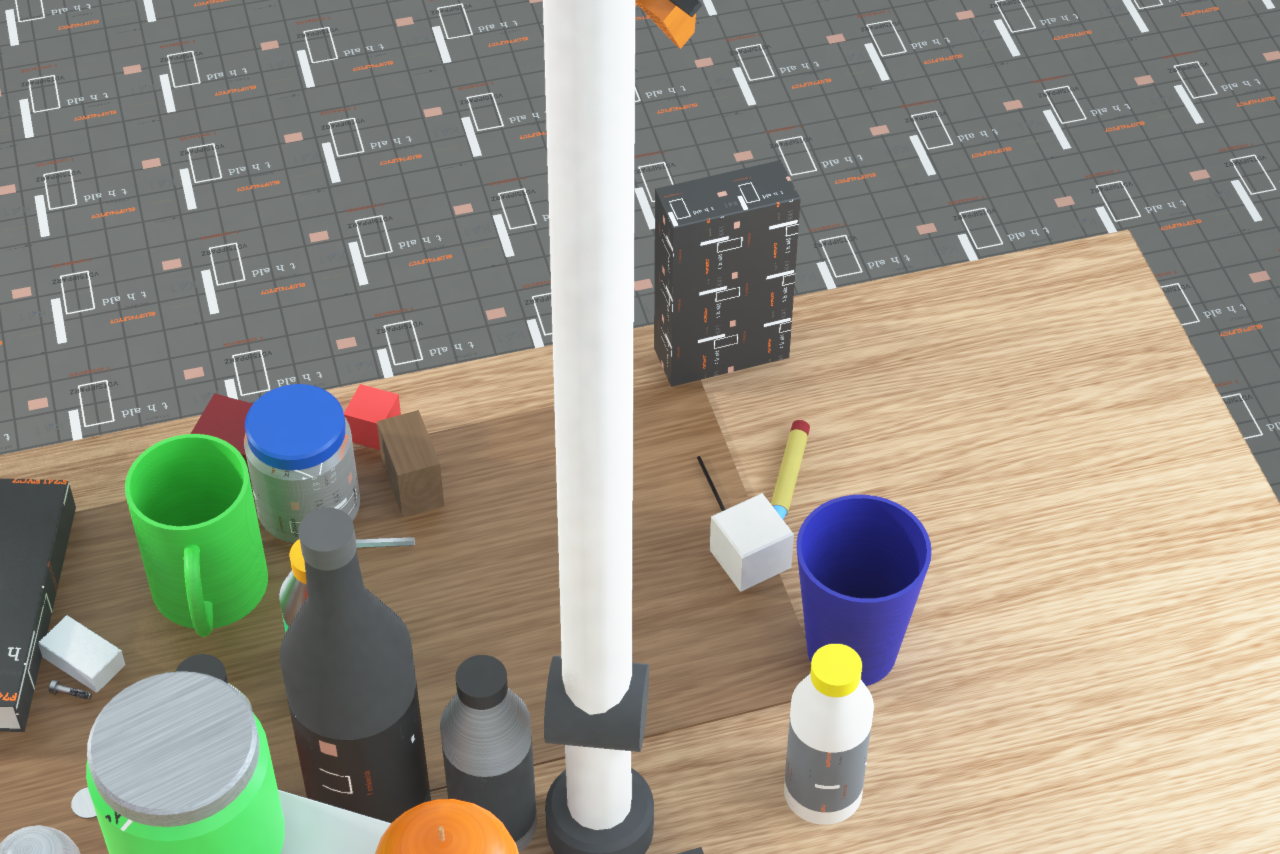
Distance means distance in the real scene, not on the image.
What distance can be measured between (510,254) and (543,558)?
1.322 meters

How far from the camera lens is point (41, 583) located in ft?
5.391

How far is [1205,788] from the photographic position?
158.0 cm

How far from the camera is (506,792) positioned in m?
1.489

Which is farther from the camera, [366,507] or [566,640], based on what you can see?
[366,507]

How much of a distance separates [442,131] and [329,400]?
1501 mm

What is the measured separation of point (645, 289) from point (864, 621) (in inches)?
56.17

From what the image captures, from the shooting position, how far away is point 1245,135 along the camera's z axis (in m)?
3.112

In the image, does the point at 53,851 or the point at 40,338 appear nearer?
the point at 53,851

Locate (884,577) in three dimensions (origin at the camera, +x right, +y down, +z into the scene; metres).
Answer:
(0.161, 0.099, 1.625)

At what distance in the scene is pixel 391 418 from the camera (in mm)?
1712

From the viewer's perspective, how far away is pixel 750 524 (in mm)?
1662

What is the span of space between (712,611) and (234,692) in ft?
1.723

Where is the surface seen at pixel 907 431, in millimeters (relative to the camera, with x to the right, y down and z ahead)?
(192, 3, 1770)

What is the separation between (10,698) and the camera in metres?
1.585

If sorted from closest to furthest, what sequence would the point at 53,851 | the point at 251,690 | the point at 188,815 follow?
the point at 188,815 → the point at 53,851 → the point at 251,690

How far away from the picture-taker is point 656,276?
1751 millimetres

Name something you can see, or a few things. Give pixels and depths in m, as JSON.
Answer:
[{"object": "jar", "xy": [183, 770], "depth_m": 1.174}, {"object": "block", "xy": [410, 463], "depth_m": 1.687}]
